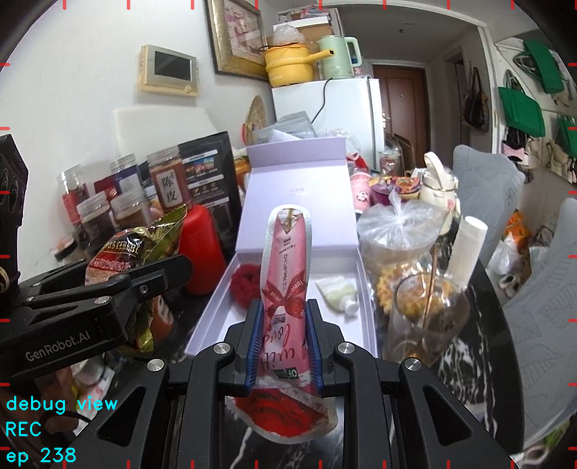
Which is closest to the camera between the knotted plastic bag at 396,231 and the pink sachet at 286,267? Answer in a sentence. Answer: Checking the knotted plastic bag at 396,231 against the pink sachet at 286,267, the one with less depth is the pink sachet.
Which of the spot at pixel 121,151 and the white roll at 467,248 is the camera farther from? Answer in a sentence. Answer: Measured from the camera, the farther of the spot at pixel 121,151 and the white roll at 467,248 is the spot at pixel 121,151.
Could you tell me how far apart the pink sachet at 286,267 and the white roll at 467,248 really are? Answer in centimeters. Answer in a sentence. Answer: The estimated distance from the white roll at 467,248 to the pink sachet at 286,267 is 31.5 cm.
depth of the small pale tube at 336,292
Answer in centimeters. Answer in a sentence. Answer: Along the camera's viewing axis, the small pale tube at 336,292 is 33.2 cm out.
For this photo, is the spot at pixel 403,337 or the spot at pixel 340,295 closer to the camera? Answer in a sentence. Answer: In the comparison between the spot at pixel 403,337 and the spot at pixel 340,295, the closer to the camera is the spot at pixel 403,337.
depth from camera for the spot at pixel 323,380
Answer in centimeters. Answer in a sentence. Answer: Seen from the camera, the spot at pixel 323,380 lies at a depth of 6.4 cm.
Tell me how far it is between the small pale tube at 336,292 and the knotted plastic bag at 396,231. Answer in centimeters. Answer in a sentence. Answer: The distance separating the small pale tube at 336,292 and the knotted plastic bag at 396,231 is roughly 13.6 cm.
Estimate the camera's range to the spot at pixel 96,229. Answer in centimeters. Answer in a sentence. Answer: The picture puts the spot at pixel 96,229 at a depth of 25.7 cm.
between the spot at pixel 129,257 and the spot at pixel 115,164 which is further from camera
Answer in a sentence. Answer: Comparing the spot at pixel 129,257 with the spot at pixel 115,164, the object at greater depth is the spot at pixel 115,164.
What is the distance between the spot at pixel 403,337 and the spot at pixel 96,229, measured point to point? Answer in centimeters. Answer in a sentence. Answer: Measured point to point, the spot at pixel 403,337 and the spot at pixel 96,229 are 43.3 cm apart.
